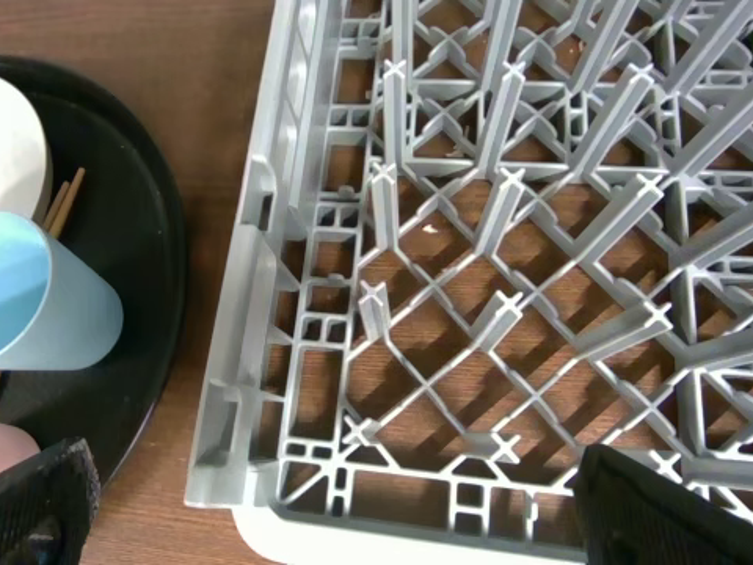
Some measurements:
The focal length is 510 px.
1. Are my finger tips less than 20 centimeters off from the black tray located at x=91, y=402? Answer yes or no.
no
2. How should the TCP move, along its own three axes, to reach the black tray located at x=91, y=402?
left by 14.3 centimeters, down by 11.8 centimeters, forward by 17.0 centimeters
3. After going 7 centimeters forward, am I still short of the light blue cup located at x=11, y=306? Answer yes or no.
yes
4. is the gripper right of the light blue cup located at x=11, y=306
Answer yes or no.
yes
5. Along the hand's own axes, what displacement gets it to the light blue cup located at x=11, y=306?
left by 18.2 centimeters, down by 6.0 centimeters, forward by 17.9 centimeters
